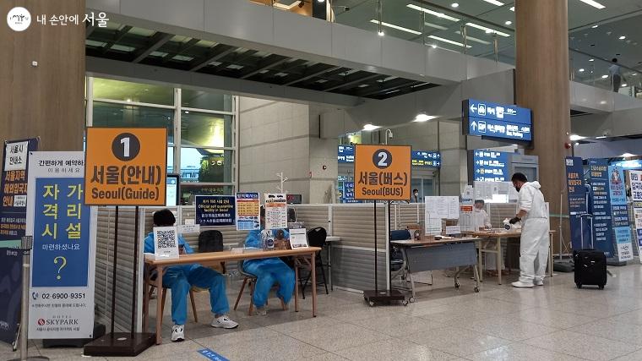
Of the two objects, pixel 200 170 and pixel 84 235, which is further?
pixel 200 170

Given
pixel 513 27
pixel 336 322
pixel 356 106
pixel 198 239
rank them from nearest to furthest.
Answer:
pixel 336 322 < pixel 198 239 < pixel 513 27 < pixel 356 106

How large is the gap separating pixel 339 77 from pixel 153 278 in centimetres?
720

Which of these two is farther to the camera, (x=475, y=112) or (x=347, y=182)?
(x=347, y=182)

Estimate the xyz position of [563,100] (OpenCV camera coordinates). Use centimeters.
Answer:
(434, -143, 869)

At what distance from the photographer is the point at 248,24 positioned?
22.9ft

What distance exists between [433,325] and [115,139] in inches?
125

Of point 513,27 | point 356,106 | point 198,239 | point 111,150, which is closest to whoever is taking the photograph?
point 111,150

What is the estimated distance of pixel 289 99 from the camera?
436 inches

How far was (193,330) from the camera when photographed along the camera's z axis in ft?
14.5

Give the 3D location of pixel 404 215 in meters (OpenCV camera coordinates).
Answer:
(1.16, 0.48, 6.80)

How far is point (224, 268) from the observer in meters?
4.99

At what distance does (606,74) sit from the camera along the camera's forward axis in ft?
38.0

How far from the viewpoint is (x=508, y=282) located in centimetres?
687

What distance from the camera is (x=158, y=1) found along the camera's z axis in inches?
244

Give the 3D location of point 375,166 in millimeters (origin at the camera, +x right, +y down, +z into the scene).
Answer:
(613, -162, 5469)

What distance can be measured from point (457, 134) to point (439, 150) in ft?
2.63

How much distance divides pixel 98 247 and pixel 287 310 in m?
2.03

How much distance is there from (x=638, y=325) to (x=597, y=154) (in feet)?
37.7

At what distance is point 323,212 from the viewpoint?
668 centimetres

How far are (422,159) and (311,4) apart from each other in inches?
301

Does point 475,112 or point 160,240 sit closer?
point 160,240

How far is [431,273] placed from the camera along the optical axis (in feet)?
23.3
